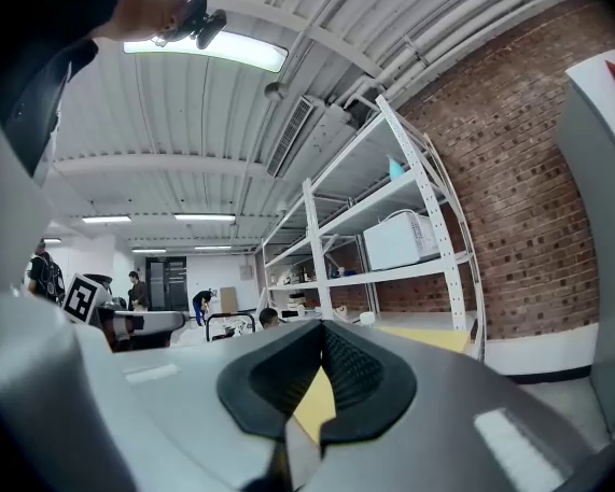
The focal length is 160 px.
Question: Find the depth of the spot at (397, 295). I need it in m.
Answer: 1.35 m

Question: Has the spot at (256, 171) got more than 1 m of space between it and the camera? True or false?
Answer: True

Question: Say the depth of the spot at (180, 308). I need it in m.
Answer: 5.05 m

Question: farther from camera: the spot at (260, 166) than the spot at (178, 283)? True or false?
Answer: False

Question: Guess how far the spot at (246, 157) is from the lens. I need it in m.
Answer: 2.17 m

Question: How far does the camera sit from the spot at (215, 174)? I need it in m.
Answer: 2.39 m

Question: How much is the distance from the spot at (246, 157) to the spot at (215, 174)? I need it in m.
Answer: 0.65 m

Question: Please estimate how far the spot at (178, 283) lies from the spot at (260, 166). I need it in m.
Answer: 5.66 m

